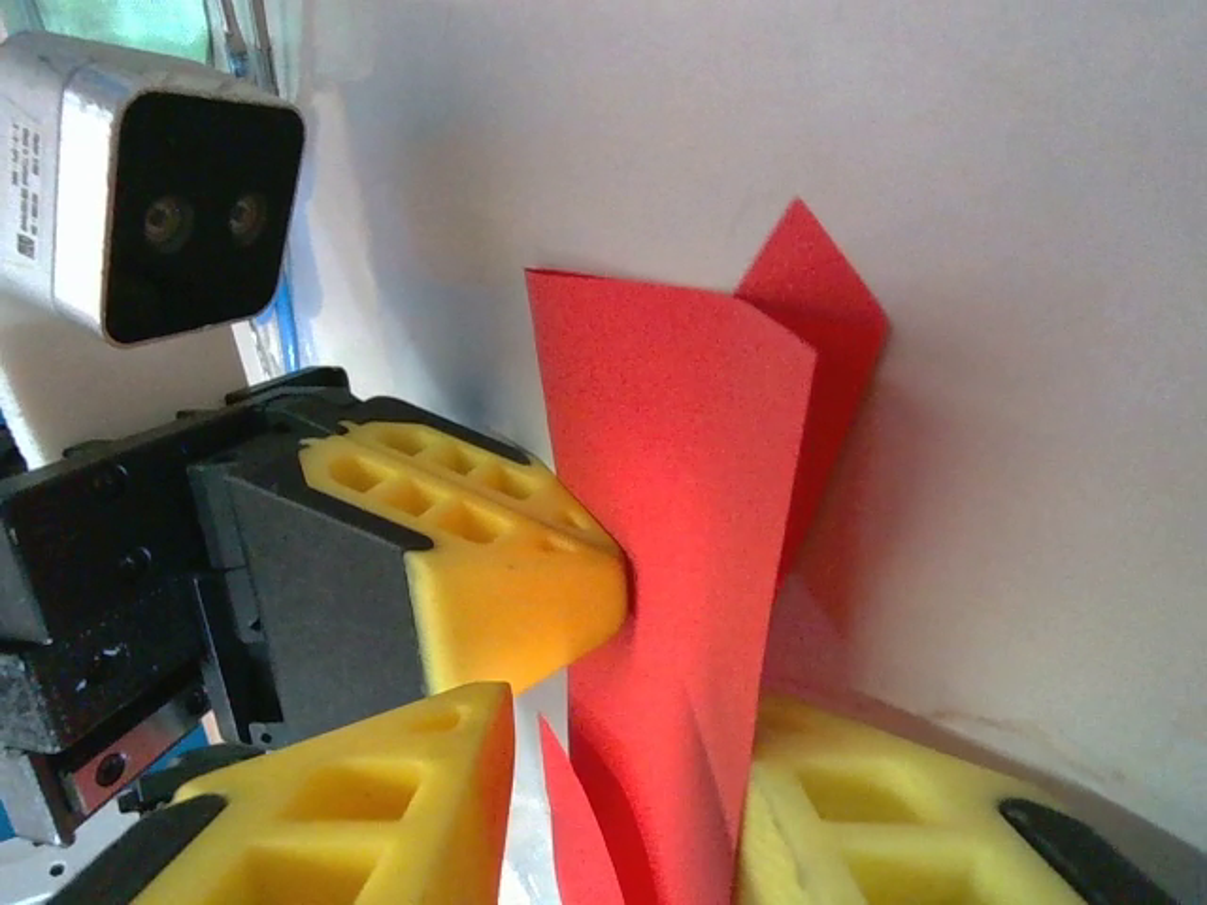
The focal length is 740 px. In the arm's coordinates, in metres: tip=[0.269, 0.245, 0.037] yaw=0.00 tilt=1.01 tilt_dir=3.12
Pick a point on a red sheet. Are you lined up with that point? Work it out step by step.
Red sheet: at (679, 491)
Spot straight below the gripper: (767, 645)
Gap right in the image ≈ -0.016 m
Gap up in the image ≈ 0.019 m
Image right, in the arm's axes = (cos(yaw), sin(yaw)) = (cos(0.00), sin(0.00)) = (1.000, 0.000)
Image up, in the arm's axes = (-sin(yaw), cos(yaw)) = (0.000, 1.000)
Move = gap right × image right + gap up × image up = -0.016 × (1.000, 0.000) + 0.019 × (0.000, 1.000) = (-0.016, 0.019) m
New position = tip + move = (0.269, 0.245) + (-0.016, 0.019) = (0.253, 0.264) m
Length of the move = √((-0.016)² + 0.019²) = 0.025 m
Lined up (within 0.02 m)? 0.025 ≥ 0.02, so no
